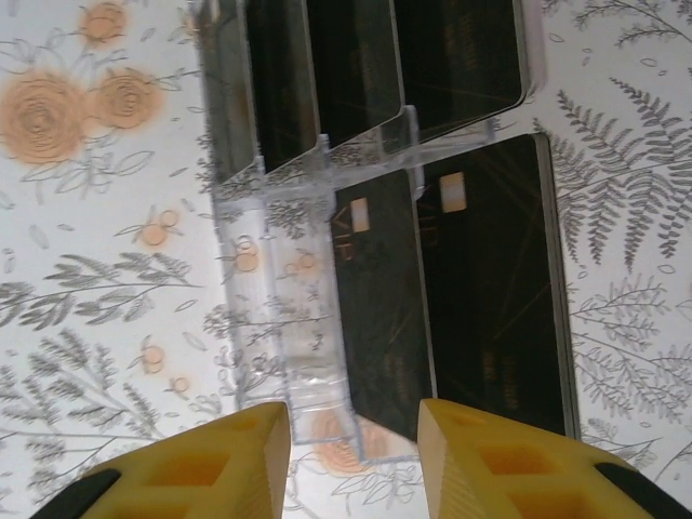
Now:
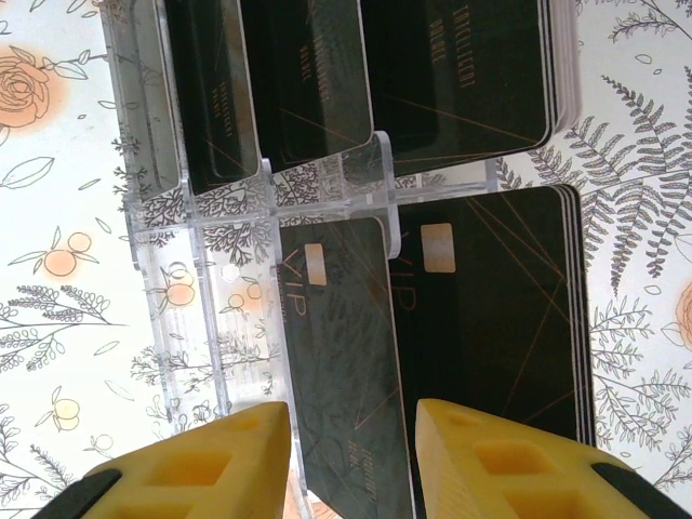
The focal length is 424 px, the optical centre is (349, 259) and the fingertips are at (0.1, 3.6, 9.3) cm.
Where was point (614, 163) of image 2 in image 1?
[624, 154]
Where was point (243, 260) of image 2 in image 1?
[298, 234]
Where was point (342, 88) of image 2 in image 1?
[382, 78]
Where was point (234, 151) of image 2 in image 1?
[299, 133]
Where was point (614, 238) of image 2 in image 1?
[627, 221]
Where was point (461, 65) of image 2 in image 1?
[466, 54]
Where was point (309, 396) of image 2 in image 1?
[354, 330]
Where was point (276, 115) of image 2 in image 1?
[330, 105]
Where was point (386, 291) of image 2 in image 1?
[414, 232]
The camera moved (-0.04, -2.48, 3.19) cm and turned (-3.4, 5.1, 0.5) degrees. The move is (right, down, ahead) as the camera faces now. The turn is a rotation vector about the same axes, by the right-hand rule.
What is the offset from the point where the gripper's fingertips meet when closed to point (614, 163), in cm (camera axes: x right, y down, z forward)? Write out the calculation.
Match in image 1: (624, 154)
Lens distortion: small
Corrected for the turn = (624, 154) rotated by (3.4, -5.1, -0.5) degrees = (576, 131)
Disparity in x = 576 - 614 = -38 px
Pixels from centre = 576 - 349 = 227 px
Depth = (focal length * move right - pixels from centre * move ahead) / disparity = (424 * (-0.04) - 227 * 3.19) / (-38) = (-16.96 - 724.13) / (-38) = -741.09 / (-38) = 19.5 cm
Right of the camera ≈ 12.4 cm
Down from the camera ≈ -4.4 cm
From the fingertips = (right, down, depth) - fingertips = (12.4, -4.4, 19.5) - (0.1, 3.6, 9.3) = (12.3, -8.0, 10.2) cm
Would closing now pinch that exact spot? no
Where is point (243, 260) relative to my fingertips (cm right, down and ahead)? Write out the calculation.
Match in image 1: (298, 234)
Lens distortion: small
Corrected for the turn = (298, 234) rotated by (3.4, -5.1, -0.5) degrees = (258, 209)
Disparity in y = 209 - 260 = -51 px
Pixels from centre = 209 - 259 = -50 px
Depth = (focal length * move down - pixels from centre * move ahead) / disparity = (424 * (-2.48) - (-50) * 3.19) / (-51) = (-1051.52 - (-159.5)) / (-51) = -892.02 / (-51) = 17.5 cm
Right of the camera = (x - centre x) * depth / focal length = (243 - 349) * 17.5 / 424 = -4.4 cm
Down from the camera = (y - centre y) * depth / focal length = (260 - 259) * 17.5 / 424 = 0.0 cm
From the fingertips = (right, down, depth) - fingertips = (-4.4, 0.0, 17.5) - (0.1, 3.6, 9.3) = (-4.5, -3.6, 8.2) cm
Would closing now pinch that exact spot? no
